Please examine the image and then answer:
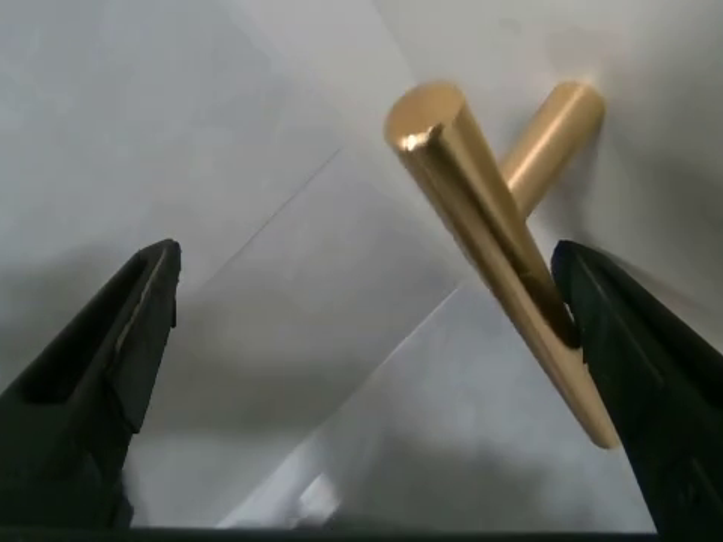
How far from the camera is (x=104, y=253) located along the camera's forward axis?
0.55 meters

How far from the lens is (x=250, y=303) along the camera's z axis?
0.69 meters

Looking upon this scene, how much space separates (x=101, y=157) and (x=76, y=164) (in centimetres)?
2.7

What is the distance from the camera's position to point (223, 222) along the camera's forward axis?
0.59 m

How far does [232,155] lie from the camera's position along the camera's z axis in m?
0.55

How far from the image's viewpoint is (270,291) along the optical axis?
0.70m

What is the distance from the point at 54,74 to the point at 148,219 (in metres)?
0.17

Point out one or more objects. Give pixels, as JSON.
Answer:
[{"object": "handle", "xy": [484, 226]}]

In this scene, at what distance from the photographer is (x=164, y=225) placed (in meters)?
0.56

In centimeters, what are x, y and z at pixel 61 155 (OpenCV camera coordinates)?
(-29.9, -11.5, 47.1)

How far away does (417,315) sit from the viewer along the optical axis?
2.815 ft

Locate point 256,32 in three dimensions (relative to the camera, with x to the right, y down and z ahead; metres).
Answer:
(-0.106, -0.242, 0.492)

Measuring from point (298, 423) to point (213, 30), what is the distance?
2.253ft

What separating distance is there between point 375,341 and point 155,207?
44.5cm

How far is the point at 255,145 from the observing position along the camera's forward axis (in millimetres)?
555
